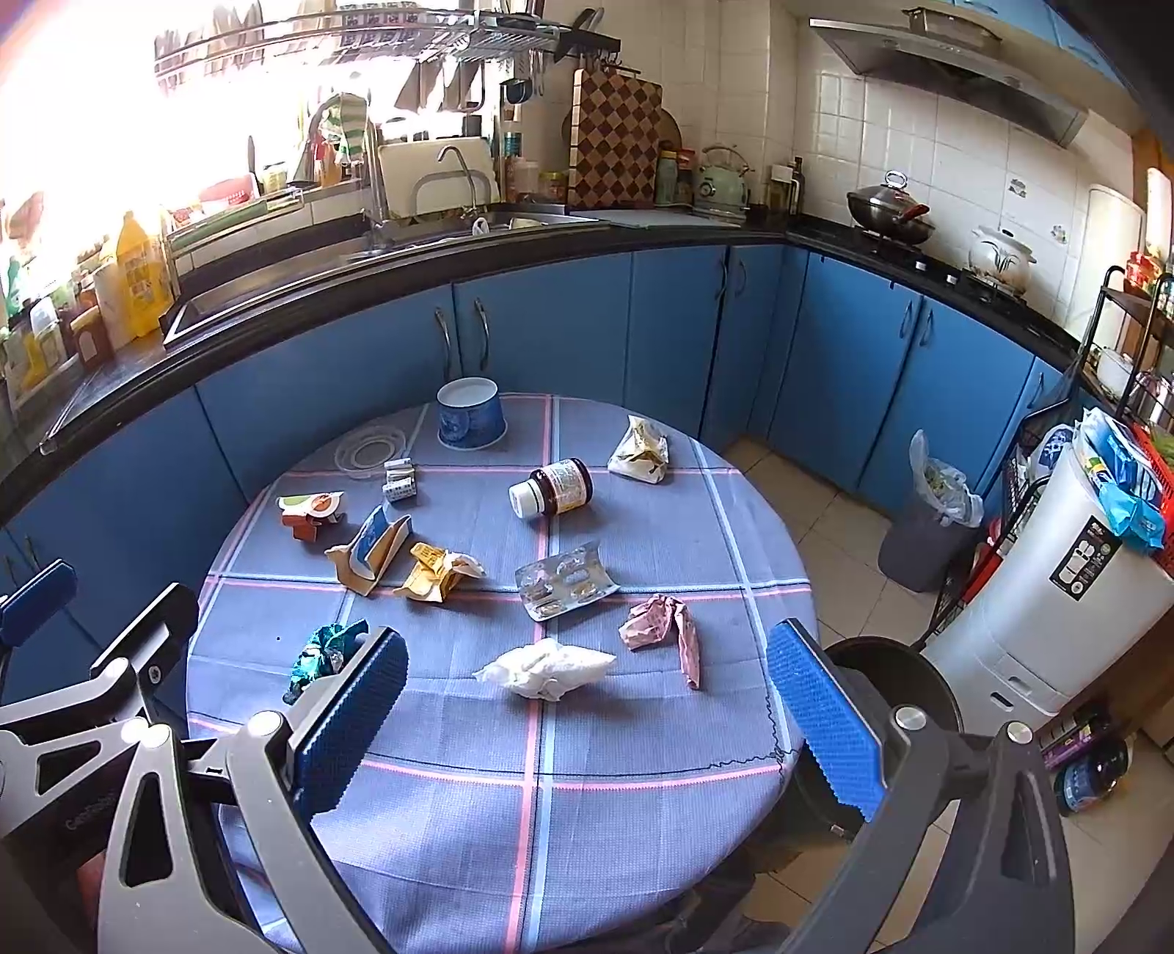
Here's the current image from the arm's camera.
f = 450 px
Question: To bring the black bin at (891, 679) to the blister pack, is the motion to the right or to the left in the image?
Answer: left

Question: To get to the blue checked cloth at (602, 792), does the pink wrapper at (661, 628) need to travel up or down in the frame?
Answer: down

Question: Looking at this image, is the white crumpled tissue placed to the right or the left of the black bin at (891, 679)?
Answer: left

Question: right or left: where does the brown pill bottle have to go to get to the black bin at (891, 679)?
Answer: right

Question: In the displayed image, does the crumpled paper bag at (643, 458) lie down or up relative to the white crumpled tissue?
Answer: up

